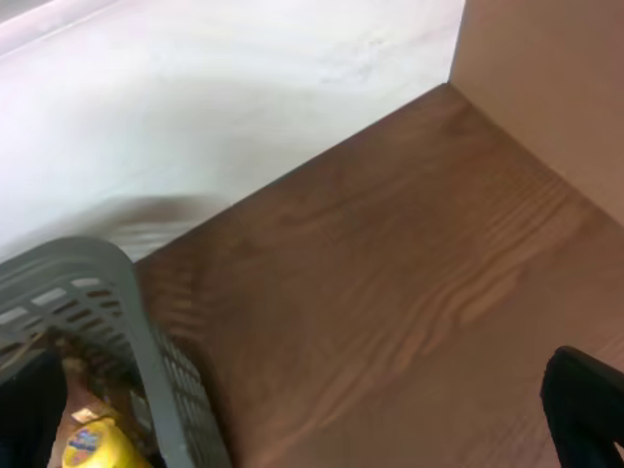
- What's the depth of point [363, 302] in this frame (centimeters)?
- 58.7 centimeters
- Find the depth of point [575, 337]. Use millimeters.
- 528 millimeters
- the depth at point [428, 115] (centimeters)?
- 72.9 centimeters
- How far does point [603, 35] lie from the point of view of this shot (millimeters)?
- 473 millimeters
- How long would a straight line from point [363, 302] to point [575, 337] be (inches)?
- 10.6 inches
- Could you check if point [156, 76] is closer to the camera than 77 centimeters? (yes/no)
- yes
